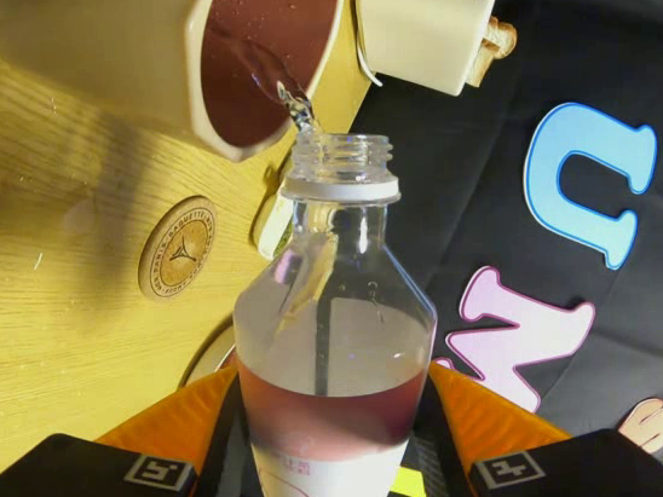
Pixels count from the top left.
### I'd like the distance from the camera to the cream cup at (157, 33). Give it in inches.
The distance from the camera to the cream cup at (157, 33) is 2.4 inches.

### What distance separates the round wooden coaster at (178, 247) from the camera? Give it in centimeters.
Along the camera's viewing axis, the round wooden coaster at (178, 247) is 28.1 centimeters out.

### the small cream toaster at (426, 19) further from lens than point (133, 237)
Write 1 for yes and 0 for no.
1

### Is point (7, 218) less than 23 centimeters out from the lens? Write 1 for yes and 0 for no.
1

